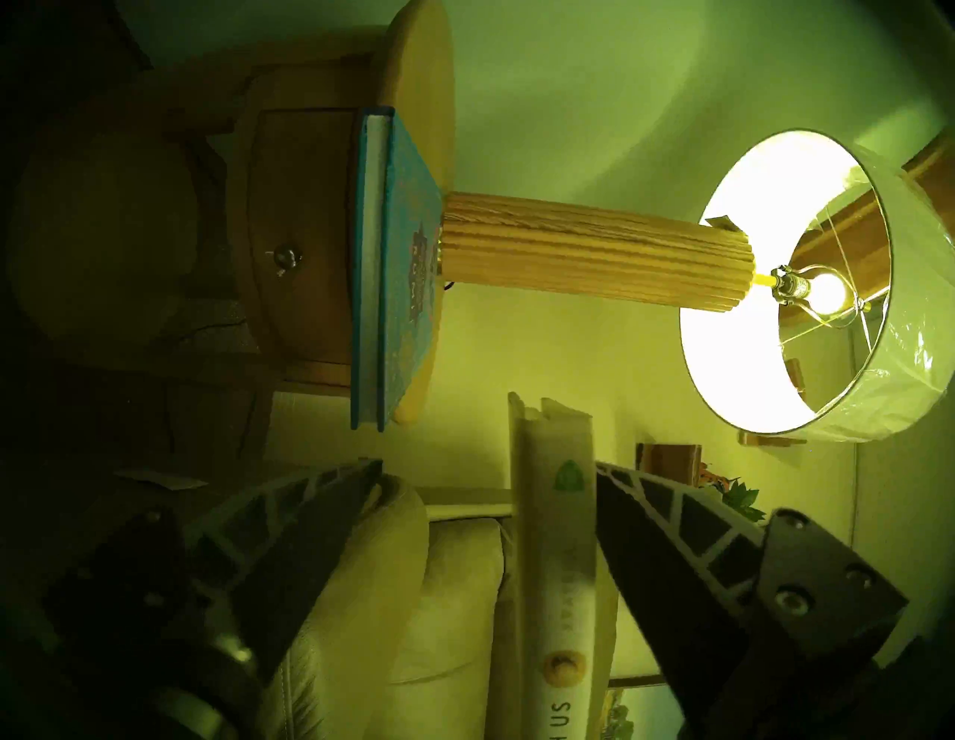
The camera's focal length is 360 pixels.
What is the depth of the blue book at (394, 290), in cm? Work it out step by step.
Physical size ≈ 15.5 cm
Edge pixels: (388, 419), (402, 123)
Size in the image = √((402 - 388)² + (419 - 123)²) = 296 px
Distance from the camera = focal length × physical size / size in the image = 360 × 15.5 / 296 = 18.9 cm
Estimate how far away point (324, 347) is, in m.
0.305
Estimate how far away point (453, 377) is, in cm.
125.2
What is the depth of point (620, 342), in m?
1.317
